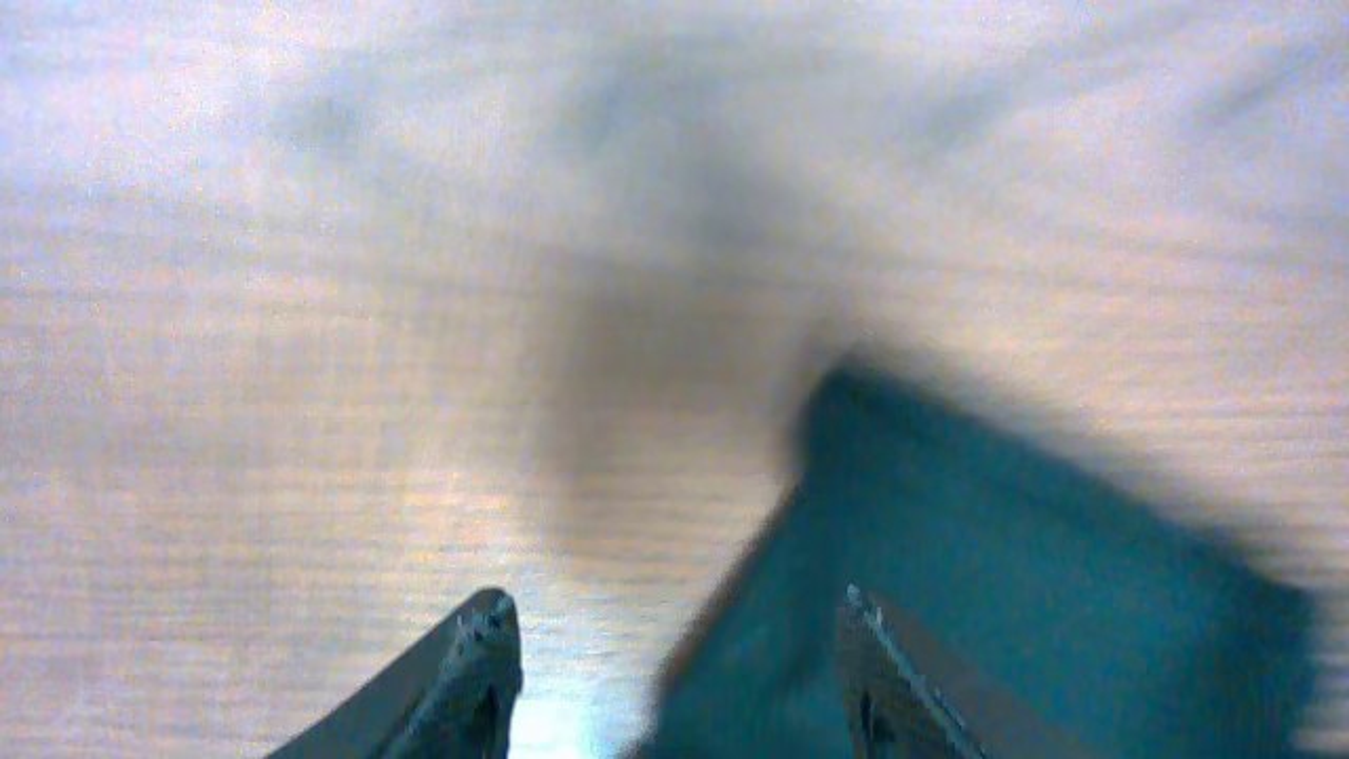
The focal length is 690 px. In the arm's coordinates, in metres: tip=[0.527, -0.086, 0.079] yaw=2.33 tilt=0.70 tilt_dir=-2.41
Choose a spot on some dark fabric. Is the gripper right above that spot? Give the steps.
Dark fabric: pixel (1107, 612)
Where the gripper would land: (666, 588)
Error right in the image ≈ 0.119 m
Error up in the image ≈ -0.005 m
Image right, in the arm's axes = (cos(yaw), sin(yaw)) = (cos(2.33), sin(2.33)) = (-0.688, 0.725)
Image up, in the arm's axes = (-sin(yaw), cos(yaw)) = (-0.725, -0.688)
Move = error right × image right + error up × image up = 0.119 × (-0.688, 0.725) + (-0.005) × (-0.725, -0.688) = (-0.078, 0.090) m
New position = tip + move = (0.527, -0.086) + (-0.078, 0.090) = (0.449, 0.004) m
Distance to move = √((-0.078)² + 0.090²) = 0.119 m
Lined up (within 0.02 m)? 0.119 ≥ 0.02, so no
